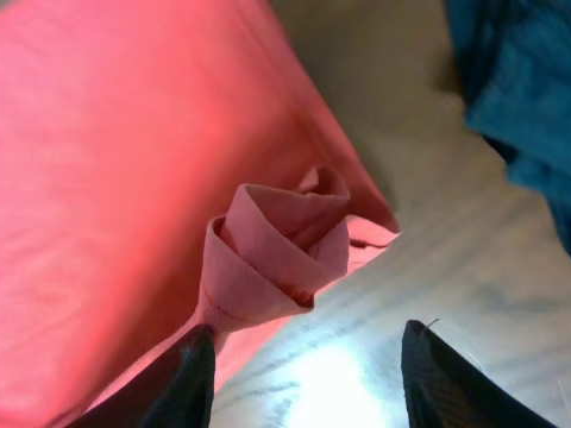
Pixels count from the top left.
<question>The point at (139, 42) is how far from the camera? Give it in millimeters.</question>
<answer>The depth is 242 mm.</answer>
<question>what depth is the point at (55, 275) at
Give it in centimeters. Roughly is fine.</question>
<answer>About 26 cm from the camera.</answer>
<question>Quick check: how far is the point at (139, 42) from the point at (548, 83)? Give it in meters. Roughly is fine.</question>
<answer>Close to 0.23 m.</answer>
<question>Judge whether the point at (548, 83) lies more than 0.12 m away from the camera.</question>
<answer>Yes</answer>
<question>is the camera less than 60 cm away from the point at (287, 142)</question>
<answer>Yes</answer>
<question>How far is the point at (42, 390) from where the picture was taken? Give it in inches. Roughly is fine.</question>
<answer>The depth is 11 in.</answer>
